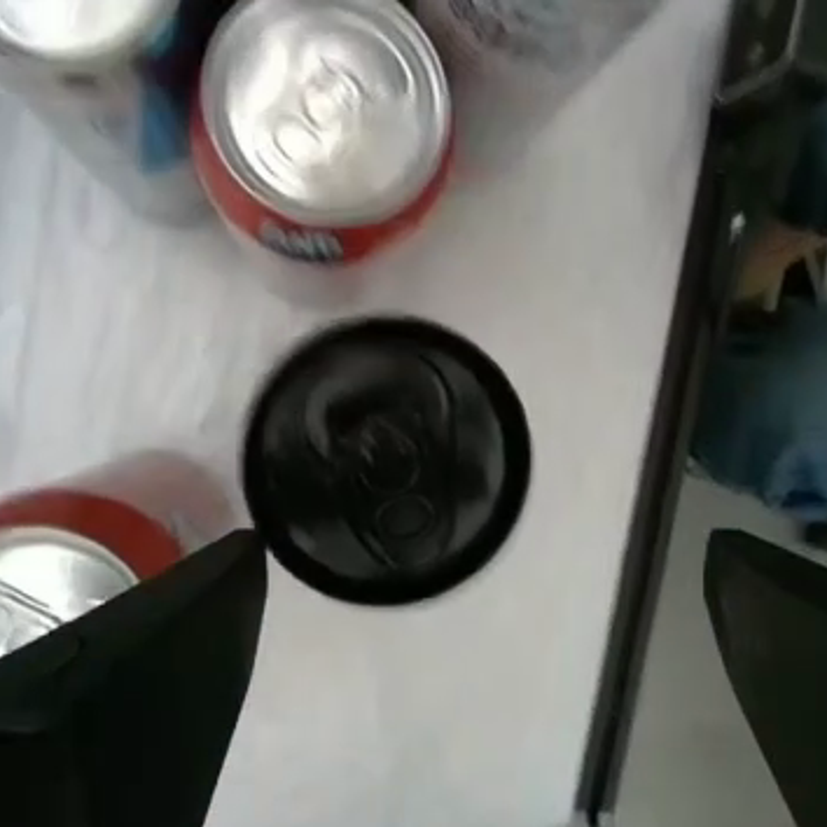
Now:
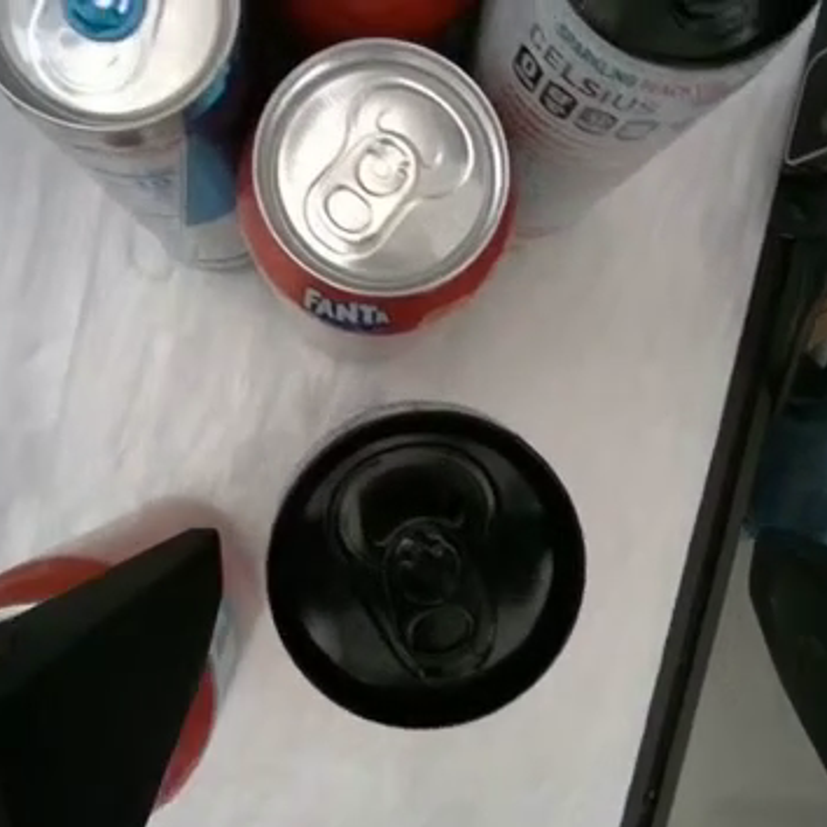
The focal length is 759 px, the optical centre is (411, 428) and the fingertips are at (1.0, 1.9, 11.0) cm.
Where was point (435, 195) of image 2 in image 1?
[379, 124]
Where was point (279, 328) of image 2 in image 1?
[236, 278]
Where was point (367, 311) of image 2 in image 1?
[322, 241]
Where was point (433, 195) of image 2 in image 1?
[377, 124]
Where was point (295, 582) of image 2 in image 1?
[268, 486]
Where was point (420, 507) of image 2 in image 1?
[379, 406]
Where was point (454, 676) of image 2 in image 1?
[420, 560]
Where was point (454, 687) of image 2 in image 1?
[420, 571]
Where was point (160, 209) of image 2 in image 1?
[114, 154]
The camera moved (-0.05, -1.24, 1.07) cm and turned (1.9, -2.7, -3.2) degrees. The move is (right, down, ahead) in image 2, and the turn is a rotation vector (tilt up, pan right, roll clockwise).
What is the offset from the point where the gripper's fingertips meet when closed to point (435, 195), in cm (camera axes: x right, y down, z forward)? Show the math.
Match in image 1: (379, 124)
Lens distortion: small
Corrected for the turn = (379, 124) rotated by (-1.9, 2.7, 3.2) degrees = (431, 153)
Disparity in y = 153 − 195 = -42 px
Pixels from centre = 153 − 428 = -275 px
Depth = (focal length × move down − pixels from centre × move ahead) / disparity = (759 × (-1.24) − (-275) × 1.07) / (-42) = (-941.16 − (-294.25)) / (-42) = -646.91 / (-42) = 15.4 cm
Right of the camera = (x − centre x) × depth / focal length = (435 − 411) × 15.4 / 759 = 0.5 cm
Down from the camera = (y − centre y) × depth / focal length = (195 − 428) × 15.4 / 759 = -4.7 cm
Offset = (right, down, depth) − fingertips = (0.5, -4.7, 15.4) − (1.0, 1.9, 11.0) = (-0.5, -6.6, 4.4) cm
Between the fingers? no
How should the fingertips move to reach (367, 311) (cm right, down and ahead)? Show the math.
Match in image 1: (322, 241)
Lens distortion: small
Corrected for the turn = (322, 241) rotated by (-1.9, 2.7, 3.2) degrees = (368, 265)
Disparity in y = 265 − 311 = -46 px
Pixels from centre = 265 − 428 = -163 px
Depth = (focal length × move down − pixels from centre × move ahead) / disparity = (759 × (-1.24) − (-163) × 1.07) / (-46) = (-941.16 − (-174.41)) / (-46) = -766.75 / (-46) = 16.7 cm
Right of the camera = (x − centre x) × depth / focal length = (367 − 411) × 16.7 / 759 = -1.0 cm
Down from the camera = (y − centre y) × depth / focal length = (311 − 428) × 16.7 / 759 = -2.6 cm
Offset = (right, down, depth) − fingertips = (-1.0, -2.6, 16.7) − (1.0, 1.9, 11.0) = (-2.0, -4.5, 5.7) cm
Between the fingers? no
